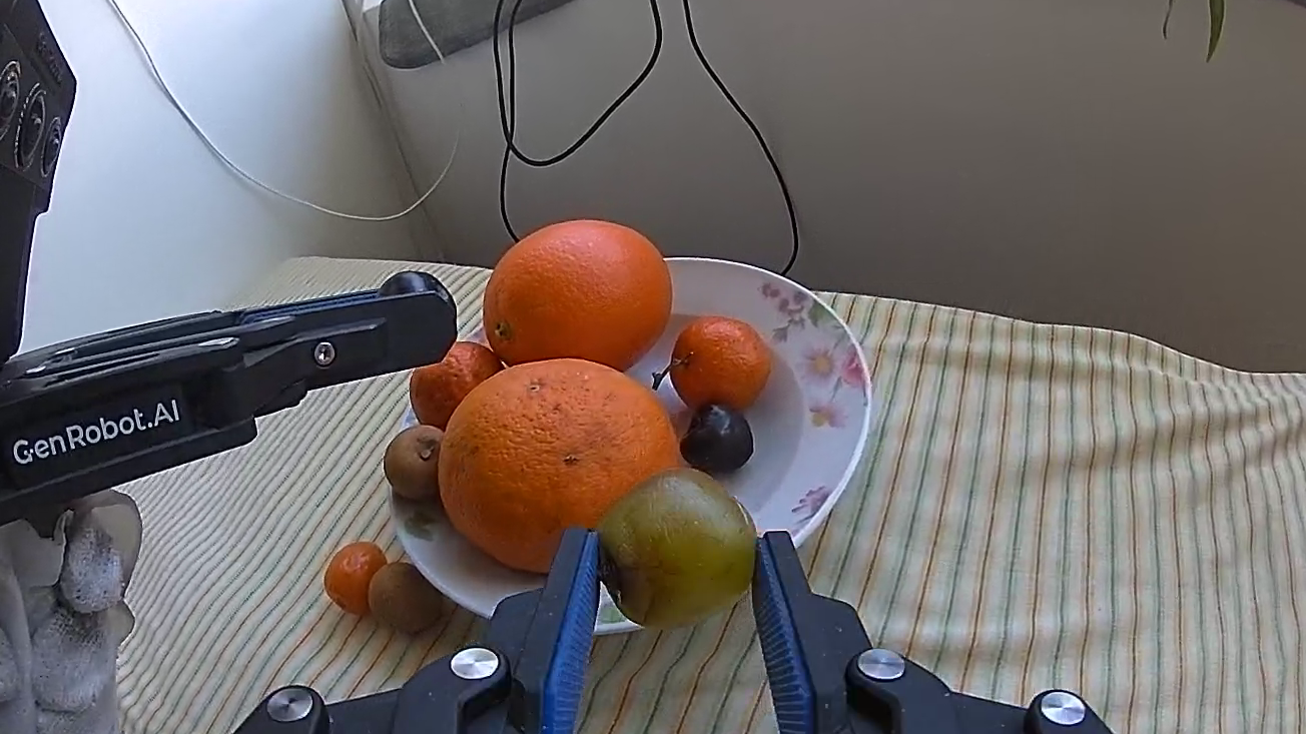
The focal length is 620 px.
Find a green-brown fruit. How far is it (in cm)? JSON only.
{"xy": [681, 548], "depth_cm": 11.0}
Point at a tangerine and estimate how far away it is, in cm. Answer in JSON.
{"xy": [356, 578], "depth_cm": 19.5}
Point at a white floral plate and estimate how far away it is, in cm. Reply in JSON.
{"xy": [826, 371], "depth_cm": 21.4}
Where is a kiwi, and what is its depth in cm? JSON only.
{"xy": [406, 596], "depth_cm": 18.5}
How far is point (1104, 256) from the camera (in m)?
0.367
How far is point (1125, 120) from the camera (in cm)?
29.6
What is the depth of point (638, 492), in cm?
12.1
